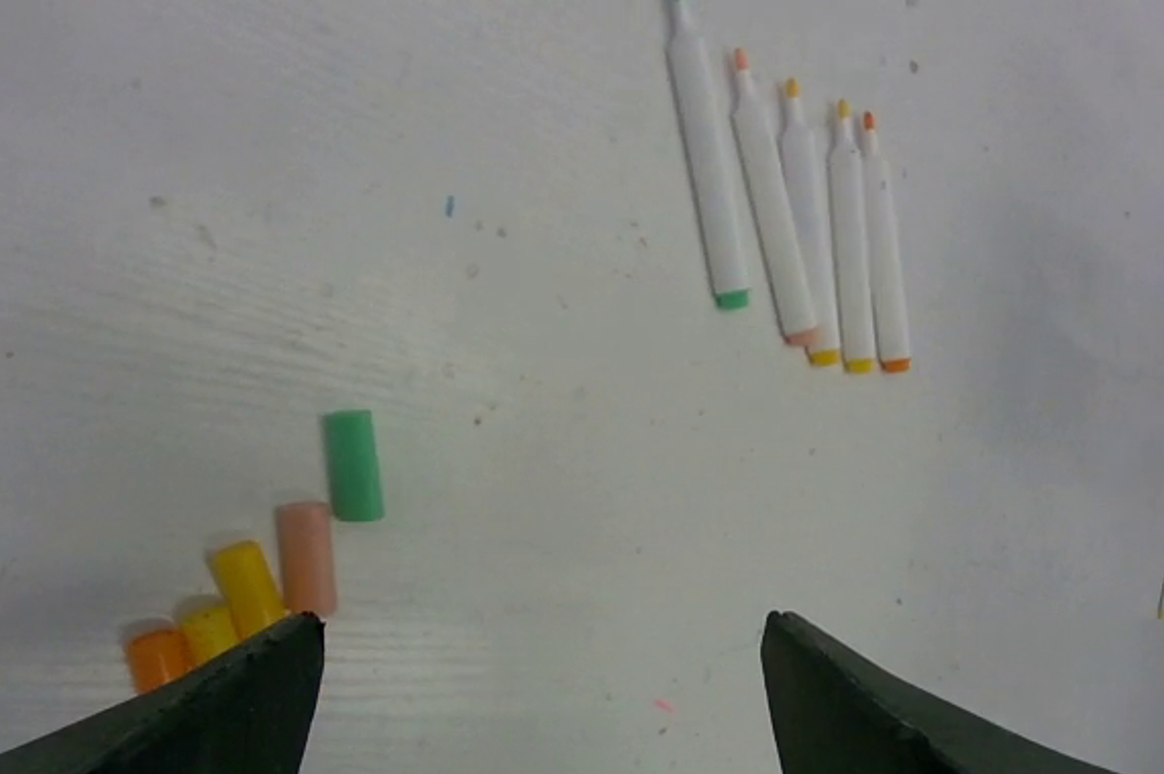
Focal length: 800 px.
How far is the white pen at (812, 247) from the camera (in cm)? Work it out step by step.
Physical span ≈ 11.0 cm
Edge pixels: (792, 80), (827, 363)
Span in pixels = √((827 − 792)² + (363 − 80)²) = 285 px
Depth = focal length × physical span ÷ span in pixels = 800 × 11.0 ÷ 285 = 30.9 cm
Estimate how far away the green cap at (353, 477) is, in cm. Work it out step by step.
Physical span ≈ 3.0 cm
Edge pixels: (346, 410), (359, 521)
Span in pixels = √((359 − 346)² + (521 − 410)²) = 112 px
Depth = focal length × physical span ÷ span in pixels = 800 × 3.0 ÷ 112 = 21.4 cm
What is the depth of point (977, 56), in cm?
38.3
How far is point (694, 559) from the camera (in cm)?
30.6
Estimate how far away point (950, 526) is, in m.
0.416
